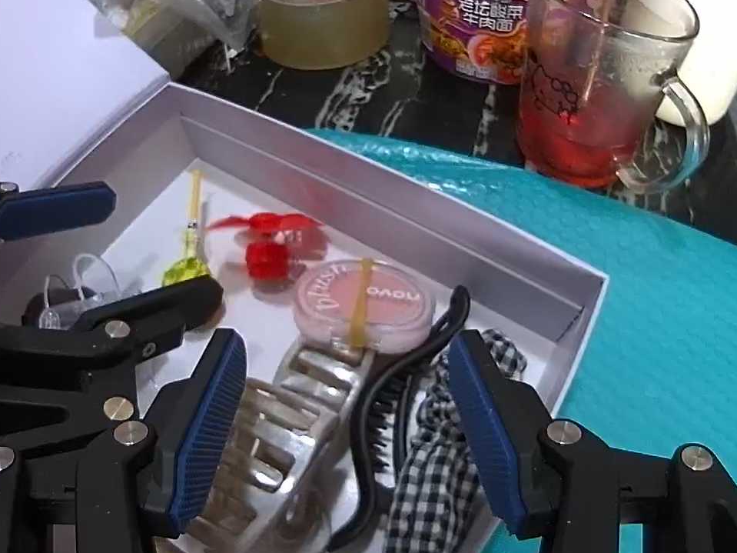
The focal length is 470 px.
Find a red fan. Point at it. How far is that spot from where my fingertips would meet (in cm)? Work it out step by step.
Where the fingertips would meet: at (351, 344), depth: about 12.9 cm
Red fan: at (270, 257), depth: about 19.9 cm
Ahead = object depth - fingertip depth = 19.9 - 12.9 = 7.0 cm
Right of the fingertips: about -3.4 cm
Down from the fingertips: about -1.8 cm
Distance = sqrt(ahead^2 + right^2 + down^2) = sqrt(7.0^2 + (-3.4)^2 + (-1.8)^2) = 8.0 cm
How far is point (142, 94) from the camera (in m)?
0.216
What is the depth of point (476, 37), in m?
0.274
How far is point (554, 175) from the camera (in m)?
0.242
